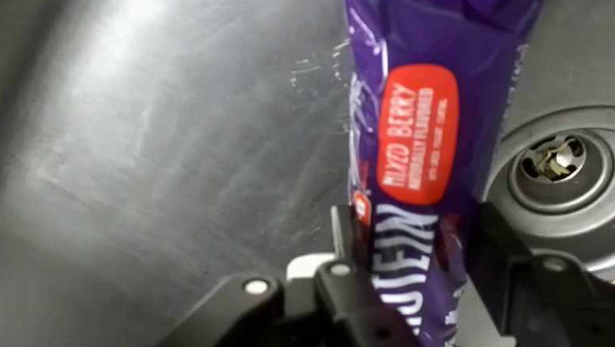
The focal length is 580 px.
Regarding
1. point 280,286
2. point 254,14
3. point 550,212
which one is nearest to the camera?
point 280,286

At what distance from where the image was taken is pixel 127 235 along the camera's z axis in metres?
0.289

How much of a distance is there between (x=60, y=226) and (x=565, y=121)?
24.3cm

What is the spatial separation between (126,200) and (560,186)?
0.223 m

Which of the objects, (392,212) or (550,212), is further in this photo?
(550,212)

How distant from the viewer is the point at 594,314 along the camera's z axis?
0.340 ft

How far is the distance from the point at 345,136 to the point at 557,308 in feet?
0.574

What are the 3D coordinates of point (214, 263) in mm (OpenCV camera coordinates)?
(-50, 48, 305)

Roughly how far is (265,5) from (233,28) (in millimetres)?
17

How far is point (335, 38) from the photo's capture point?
0.247 m

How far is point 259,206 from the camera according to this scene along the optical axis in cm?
29.4

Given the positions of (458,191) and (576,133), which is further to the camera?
(576,133)

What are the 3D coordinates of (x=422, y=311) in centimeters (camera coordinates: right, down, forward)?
(3.3, 4.0, 16.6)

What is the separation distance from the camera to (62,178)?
0.898ft

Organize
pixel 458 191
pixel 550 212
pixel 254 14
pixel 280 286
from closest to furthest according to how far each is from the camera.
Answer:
1. pixel 280 286
2. pixel 458 191
3. pixel 254 14
4. pixel 550 212

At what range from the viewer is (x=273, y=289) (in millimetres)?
118

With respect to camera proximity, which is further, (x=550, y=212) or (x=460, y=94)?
(x=550, y=212)

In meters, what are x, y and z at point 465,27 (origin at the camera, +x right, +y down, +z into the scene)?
(0.033, -0.031, 0.122)

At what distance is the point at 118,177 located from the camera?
0.280 meters

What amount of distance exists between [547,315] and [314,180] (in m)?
0.188

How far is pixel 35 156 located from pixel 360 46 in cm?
19.4

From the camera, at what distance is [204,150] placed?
277mm

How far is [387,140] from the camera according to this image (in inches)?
5.51
